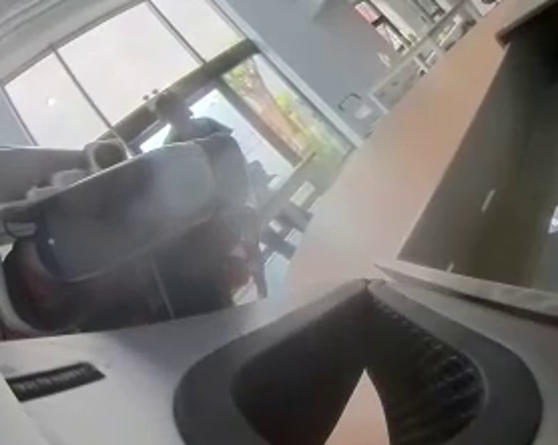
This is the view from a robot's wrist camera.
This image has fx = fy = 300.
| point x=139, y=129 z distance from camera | 4707 millimeters. |
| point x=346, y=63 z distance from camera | 5382 millimeters. |
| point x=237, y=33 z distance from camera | 5211 millimeters. |
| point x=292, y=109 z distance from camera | 5439 millimeters. |
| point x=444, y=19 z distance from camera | 1916 millimeters. |
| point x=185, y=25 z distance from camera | 4985 millimeters. |
